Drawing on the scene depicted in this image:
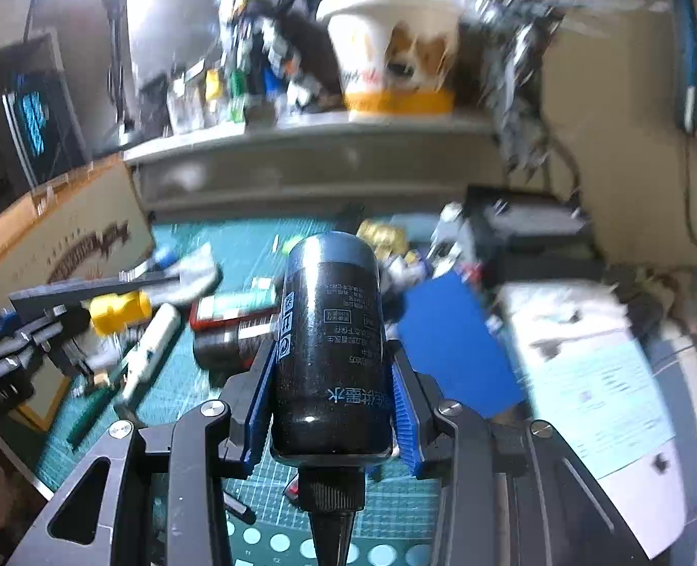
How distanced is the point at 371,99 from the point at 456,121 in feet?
0.34

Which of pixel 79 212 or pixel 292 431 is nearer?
pixel 292 431

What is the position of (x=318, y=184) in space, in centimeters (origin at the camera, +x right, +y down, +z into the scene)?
(-4.7, -15.5, 47.8)

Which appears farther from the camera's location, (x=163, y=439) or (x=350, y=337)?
(x=350, y=337)

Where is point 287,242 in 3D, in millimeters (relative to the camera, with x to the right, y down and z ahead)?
(-79, -52, 399)

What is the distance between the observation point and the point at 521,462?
6.6 cm

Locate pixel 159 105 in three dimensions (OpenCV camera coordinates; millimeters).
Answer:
(-293, -277, 372)

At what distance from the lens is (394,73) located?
266mm

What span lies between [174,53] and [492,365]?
1.981ft

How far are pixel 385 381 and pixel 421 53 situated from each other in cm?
30.6

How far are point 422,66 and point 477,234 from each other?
186 mm

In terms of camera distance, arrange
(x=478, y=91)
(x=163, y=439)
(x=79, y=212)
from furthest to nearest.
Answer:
(x=478, y=91) > (x=79, y=212) > (x=163, y=439)

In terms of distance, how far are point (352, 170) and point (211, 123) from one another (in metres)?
0.23

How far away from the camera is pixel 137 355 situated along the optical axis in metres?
0.23

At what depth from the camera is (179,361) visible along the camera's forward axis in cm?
25.4

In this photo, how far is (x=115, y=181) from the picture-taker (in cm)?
32.0

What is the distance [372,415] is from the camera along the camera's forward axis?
90mm

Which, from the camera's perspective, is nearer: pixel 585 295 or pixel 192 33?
pixel 585 295

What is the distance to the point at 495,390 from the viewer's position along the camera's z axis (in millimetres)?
186

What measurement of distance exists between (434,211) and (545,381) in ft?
0.91

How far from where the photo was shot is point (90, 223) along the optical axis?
0.28 metres

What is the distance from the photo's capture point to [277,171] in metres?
0.48

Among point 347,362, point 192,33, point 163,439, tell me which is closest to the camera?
point 163,439
